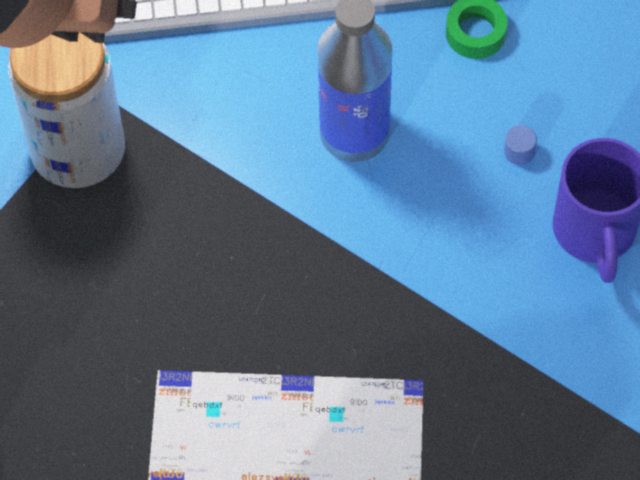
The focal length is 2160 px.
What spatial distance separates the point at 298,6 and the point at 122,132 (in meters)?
0.195

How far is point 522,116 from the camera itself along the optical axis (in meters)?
1.815

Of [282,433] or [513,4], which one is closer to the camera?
[282,433]

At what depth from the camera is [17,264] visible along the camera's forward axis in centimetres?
175.8

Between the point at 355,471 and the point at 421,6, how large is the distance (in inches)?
16.87

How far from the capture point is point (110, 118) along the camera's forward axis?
1.725m

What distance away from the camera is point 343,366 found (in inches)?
67.47

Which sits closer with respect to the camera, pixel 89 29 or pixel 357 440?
pixel 89 29

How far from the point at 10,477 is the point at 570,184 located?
50.5 centimetres

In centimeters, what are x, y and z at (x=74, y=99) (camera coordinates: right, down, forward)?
(-18.9, -10.8, 166.9)

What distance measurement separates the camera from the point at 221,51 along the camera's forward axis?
184.7 cm

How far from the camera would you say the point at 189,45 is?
6.070ft

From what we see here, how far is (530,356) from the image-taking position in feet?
5.630

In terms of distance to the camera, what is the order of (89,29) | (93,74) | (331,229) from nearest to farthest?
(89,29) → (93,74) → (331,229)

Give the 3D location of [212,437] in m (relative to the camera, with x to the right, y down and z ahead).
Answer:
(-0.084, 0.154, 1.688)

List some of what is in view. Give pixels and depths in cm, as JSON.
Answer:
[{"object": "bottle", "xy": [354, 83], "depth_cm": 168.4}]

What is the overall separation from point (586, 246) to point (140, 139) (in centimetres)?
38.2

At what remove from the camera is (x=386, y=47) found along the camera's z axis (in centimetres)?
168.4
